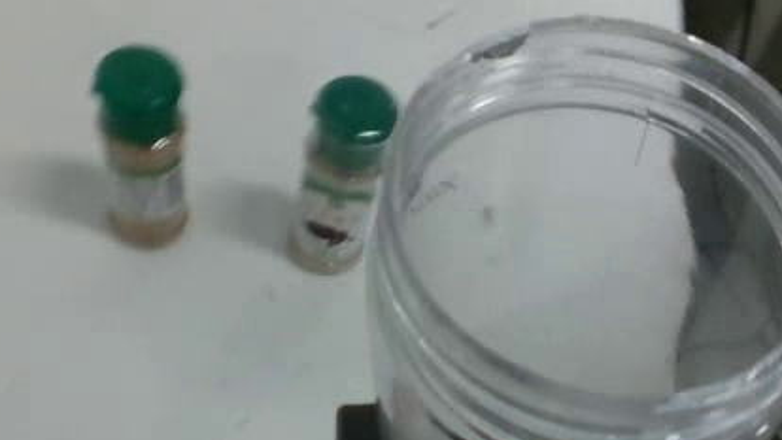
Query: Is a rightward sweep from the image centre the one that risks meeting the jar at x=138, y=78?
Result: No.
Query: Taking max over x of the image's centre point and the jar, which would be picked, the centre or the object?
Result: The centre.
